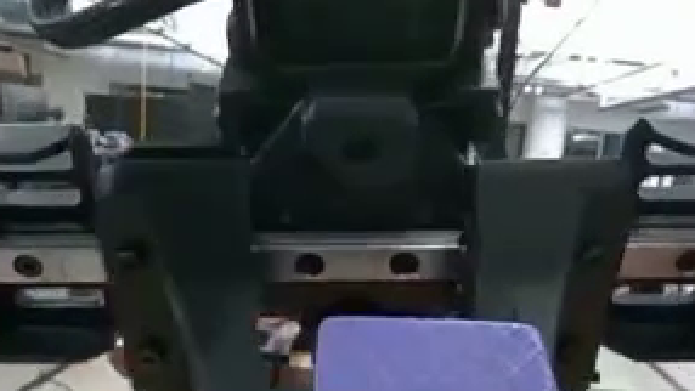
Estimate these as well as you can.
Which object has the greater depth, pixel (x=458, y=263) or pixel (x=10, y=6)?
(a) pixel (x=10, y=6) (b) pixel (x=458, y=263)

(a)

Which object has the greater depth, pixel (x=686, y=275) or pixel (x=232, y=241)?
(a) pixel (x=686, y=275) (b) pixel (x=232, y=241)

(a)

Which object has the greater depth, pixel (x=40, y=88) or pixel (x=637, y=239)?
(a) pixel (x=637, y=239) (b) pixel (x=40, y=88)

(b)

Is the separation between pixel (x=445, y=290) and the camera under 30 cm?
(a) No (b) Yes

(b)

